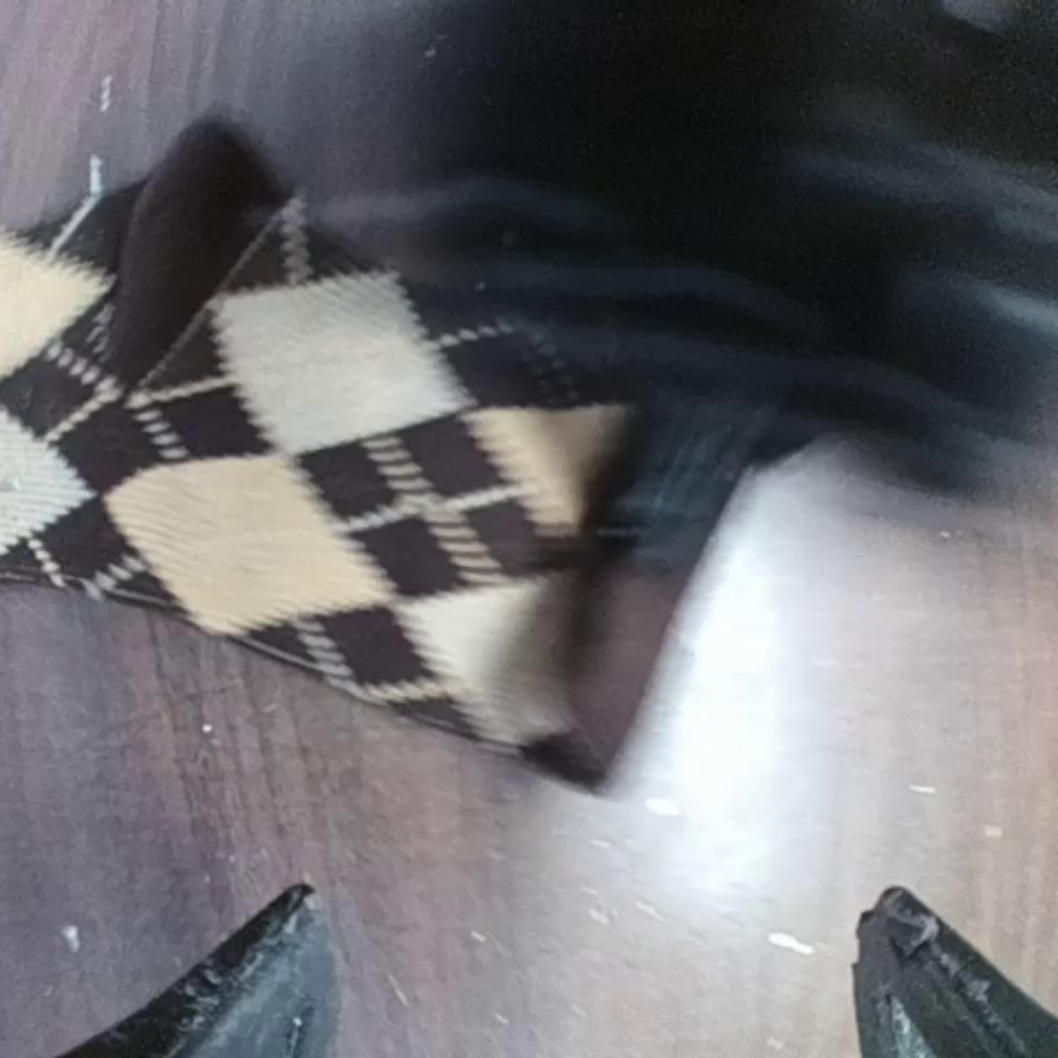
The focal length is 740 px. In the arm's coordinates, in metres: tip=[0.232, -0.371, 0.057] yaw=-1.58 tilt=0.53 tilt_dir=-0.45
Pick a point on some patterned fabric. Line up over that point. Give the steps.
Patterned fabric: pixel (342, 474)
Spot straight below the gripper: (535, 824)
Error right in the picture: about -0.039 m
Error up in the picture: about 0.069 m
Picture right, in the arm's axes = (cos(yaw), sin(yaw)) = (cos(-1.58), sin(-1.58)) = (-0.009, -1.000)
Picture up, in the arm's axes = (-sin(yaw), cos(yaw)) = (1.000, -0.009)
Move = error right * picture right + error up * picture up = -0.039 * (-0.009, -1.000) + 0.069 * (1.000, -0.009) = (0.069, 0.038) m
Target = tip + move = (0.232, -0.371) + (0.069, 0.038) = (0.301, -0.333) m
Length of the move = sqrt(0.069^2 + 0.038^2) = 0.079 m
Lined up already (within 0.02 m)? 0.079 >= 0.02, so no
